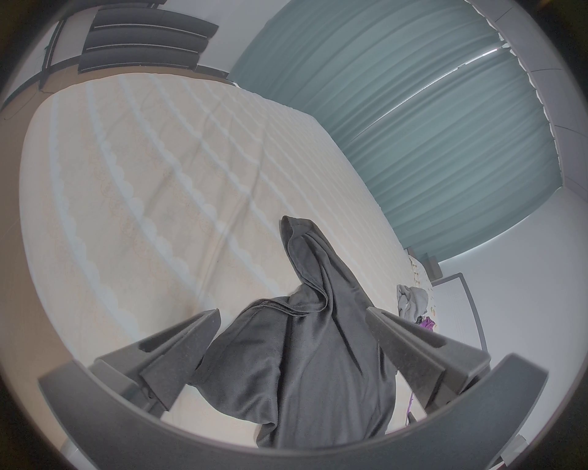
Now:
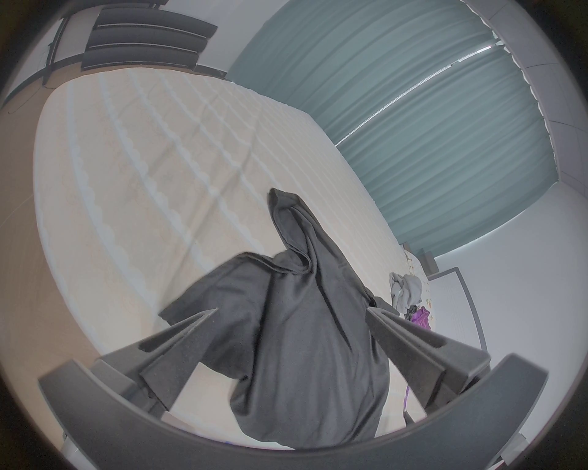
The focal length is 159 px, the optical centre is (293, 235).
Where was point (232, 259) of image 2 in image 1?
[249, 310]
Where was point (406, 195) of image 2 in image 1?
[411, 200]
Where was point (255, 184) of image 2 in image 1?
[266, 211]
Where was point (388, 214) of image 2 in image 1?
[393, 219]
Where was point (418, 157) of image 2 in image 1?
[425, 161]
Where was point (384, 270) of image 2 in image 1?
[392, 284]
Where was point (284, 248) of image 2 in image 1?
[299, 283]
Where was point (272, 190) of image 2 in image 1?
[285, 218]
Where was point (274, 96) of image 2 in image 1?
[277, 98]
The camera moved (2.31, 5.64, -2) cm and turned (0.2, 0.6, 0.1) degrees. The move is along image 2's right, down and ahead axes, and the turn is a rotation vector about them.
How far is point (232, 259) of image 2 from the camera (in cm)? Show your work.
Same point in image 1: (249, 310)
Lens distortion: too large to triangulate
Depth: about 18.7 cm
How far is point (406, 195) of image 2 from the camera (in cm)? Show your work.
Same point in image 1: (411, 200)
Lens distortion: too large to triangulate
Depth: about 134.6 cm
